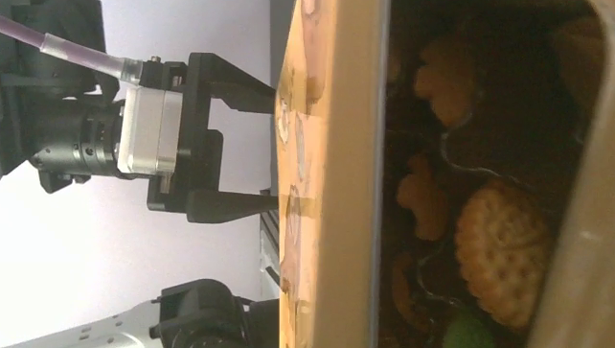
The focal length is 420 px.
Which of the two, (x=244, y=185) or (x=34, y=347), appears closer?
(x=34, y=347)

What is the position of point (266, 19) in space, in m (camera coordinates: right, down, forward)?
(-0.062, -0.234, 0.629)

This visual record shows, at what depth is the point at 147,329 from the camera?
0.36 m

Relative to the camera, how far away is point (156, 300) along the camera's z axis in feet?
1.29

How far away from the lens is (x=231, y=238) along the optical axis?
711 millimetres

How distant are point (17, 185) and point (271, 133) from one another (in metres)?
0.38

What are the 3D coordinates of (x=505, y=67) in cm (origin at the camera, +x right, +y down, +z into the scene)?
(5.7, -3.0, 12.1)

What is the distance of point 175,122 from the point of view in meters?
0.21

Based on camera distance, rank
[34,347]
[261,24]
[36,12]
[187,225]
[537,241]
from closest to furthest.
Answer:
[537,241] < [36,12] < [34,347] < [261,24] < [187,225]

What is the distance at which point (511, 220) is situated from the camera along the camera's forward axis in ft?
0.37

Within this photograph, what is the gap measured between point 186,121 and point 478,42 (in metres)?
0.18

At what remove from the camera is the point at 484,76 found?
124 mm

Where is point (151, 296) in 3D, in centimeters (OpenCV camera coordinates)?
(-26.7, 21.0, 69.5)

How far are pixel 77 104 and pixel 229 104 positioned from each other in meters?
0.10

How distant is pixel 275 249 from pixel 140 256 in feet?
0.78

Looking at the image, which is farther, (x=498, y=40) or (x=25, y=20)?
(x=25, y=20)

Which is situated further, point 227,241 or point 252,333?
point 227,241

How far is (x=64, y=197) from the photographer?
1.990ft

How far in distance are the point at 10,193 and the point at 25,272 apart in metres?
0.13

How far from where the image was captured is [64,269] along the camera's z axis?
0.64m

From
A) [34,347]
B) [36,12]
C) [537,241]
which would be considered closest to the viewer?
[537,241]

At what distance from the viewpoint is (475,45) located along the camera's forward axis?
0.13 metres

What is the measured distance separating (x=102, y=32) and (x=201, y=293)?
0.24 m
